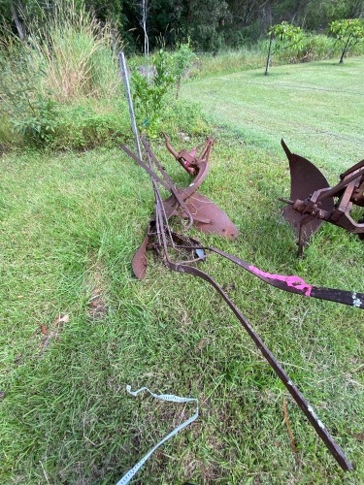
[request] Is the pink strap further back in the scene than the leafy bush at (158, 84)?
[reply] nope
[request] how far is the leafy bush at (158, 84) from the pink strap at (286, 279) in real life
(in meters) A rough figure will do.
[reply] approximately 2.7m
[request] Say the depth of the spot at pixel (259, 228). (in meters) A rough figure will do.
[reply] approximately 2.0m
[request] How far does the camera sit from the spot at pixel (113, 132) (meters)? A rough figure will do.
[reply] approximately 3.4m
